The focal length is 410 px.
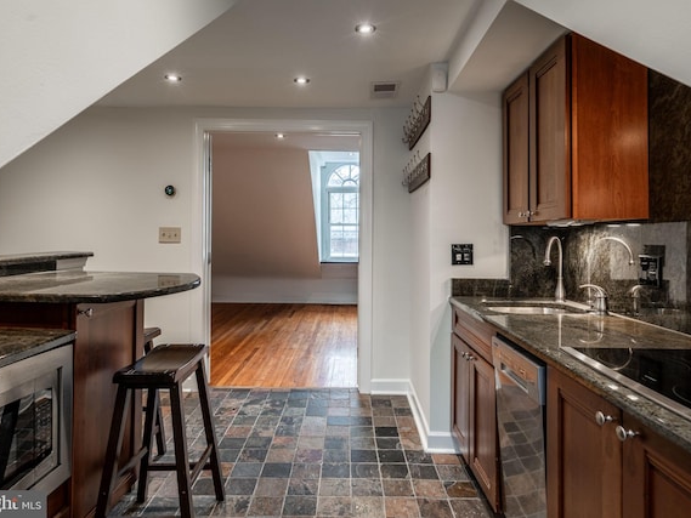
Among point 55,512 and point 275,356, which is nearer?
point 55,512

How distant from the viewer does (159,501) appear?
6.13 feet

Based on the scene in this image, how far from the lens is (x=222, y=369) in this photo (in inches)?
148

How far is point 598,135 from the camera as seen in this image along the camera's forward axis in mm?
1600

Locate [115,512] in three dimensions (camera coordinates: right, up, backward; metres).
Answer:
(-1.01, -1.12, -1.80)

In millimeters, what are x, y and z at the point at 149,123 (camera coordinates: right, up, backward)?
(-1527, 1064, -3200)

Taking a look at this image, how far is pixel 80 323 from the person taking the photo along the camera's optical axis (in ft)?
4.87

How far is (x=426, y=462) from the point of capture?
2181 millimetres

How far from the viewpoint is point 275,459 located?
7.26 ft

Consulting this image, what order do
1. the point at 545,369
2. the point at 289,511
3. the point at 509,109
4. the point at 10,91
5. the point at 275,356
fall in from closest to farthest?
1. the point at 10,91
2. the point at 545,369
3. the point at 289,511
4. the point at 509,109
5. the point at 275,356

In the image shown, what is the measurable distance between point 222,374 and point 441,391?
2.10 m

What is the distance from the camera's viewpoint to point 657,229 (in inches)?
61.6

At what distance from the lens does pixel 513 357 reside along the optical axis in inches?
55.5

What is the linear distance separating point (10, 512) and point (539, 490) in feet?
5.22

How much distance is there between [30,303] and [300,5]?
162cm

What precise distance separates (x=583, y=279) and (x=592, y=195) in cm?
62

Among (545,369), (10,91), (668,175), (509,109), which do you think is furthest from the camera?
(509,109)

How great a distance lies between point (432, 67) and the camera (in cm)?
231

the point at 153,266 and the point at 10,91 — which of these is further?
the point at 153,266

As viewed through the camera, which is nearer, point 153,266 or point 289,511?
point 289,511

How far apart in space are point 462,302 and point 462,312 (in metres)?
0.05

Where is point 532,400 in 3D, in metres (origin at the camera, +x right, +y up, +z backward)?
(0.60, -0.45, -1.29)

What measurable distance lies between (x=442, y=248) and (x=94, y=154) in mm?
2791
